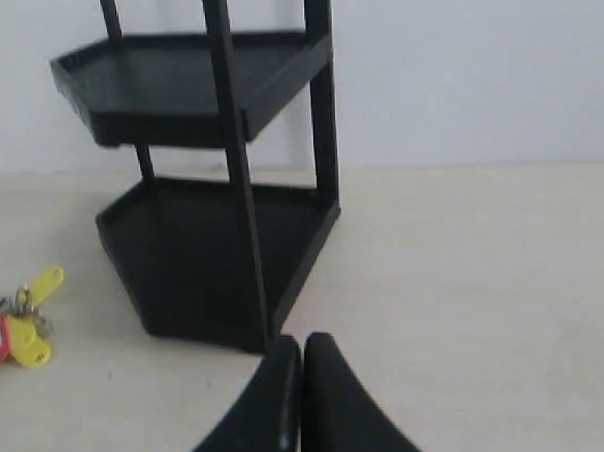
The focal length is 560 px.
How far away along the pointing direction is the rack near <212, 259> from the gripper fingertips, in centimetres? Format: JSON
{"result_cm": 37.5}

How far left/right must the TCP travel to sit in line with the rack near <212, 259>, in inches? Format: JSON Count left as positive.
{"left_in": 3.2}

